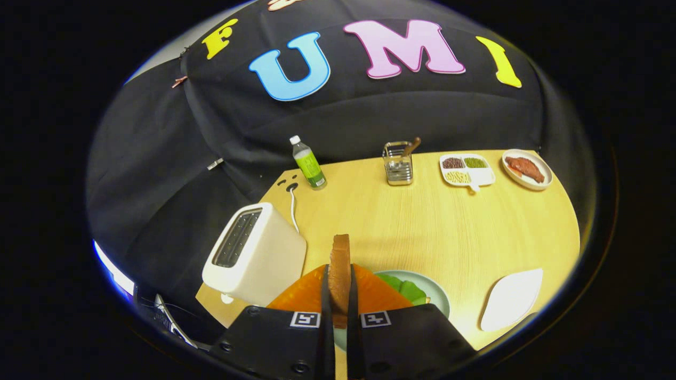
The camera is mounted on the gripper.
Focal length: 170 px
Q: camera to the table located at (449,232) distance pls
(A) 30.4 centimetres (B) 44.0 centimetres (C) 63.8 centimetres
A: A
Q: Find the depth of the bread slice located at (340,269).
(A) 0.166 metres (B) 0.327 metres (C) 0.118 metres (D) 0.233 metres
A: C
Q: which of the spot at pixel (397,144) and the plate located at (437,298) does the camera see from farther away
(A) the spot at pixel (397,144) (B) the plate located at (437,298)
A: A
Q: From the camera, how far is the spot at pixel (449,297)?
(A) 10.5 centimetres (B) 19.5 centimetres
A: B
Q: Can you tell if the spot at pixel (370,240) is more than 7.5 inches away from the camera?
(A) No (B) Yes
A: B
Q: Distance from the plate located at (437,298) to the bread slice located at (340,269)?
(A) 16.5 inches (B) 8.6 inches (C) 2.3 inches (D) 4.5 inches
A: B
